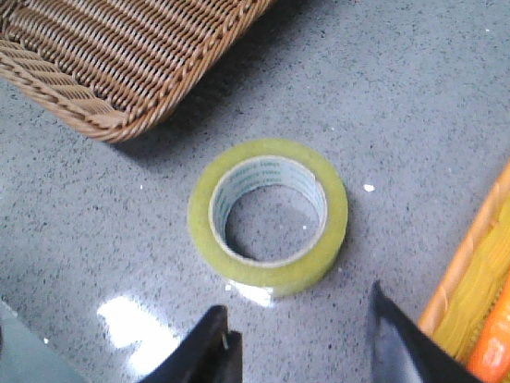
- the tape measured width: 10.9 cm.
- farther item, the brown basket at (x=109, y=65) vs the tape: The brown basket.
